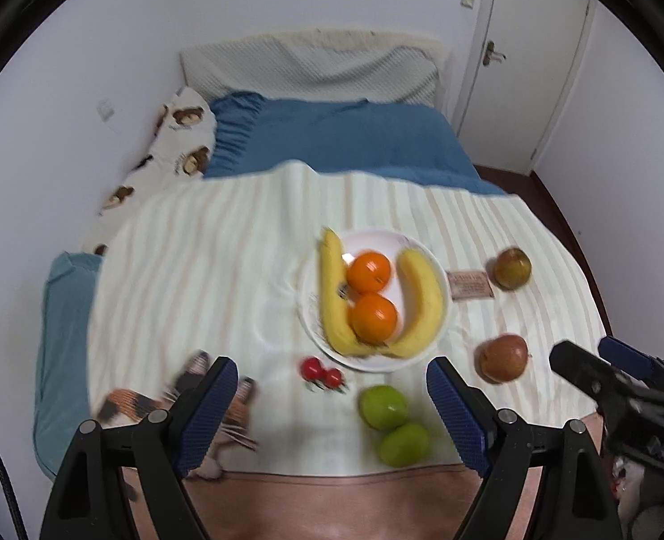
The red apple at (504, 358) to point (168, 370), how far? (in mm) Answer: 370
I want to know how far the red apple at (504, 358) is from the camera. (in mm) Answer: 242
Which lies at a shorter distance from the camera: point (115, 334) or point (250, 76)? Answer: point (115, 334)
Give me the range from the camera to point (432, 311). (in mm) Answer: 296
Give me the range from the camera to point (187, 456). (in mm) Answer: 58
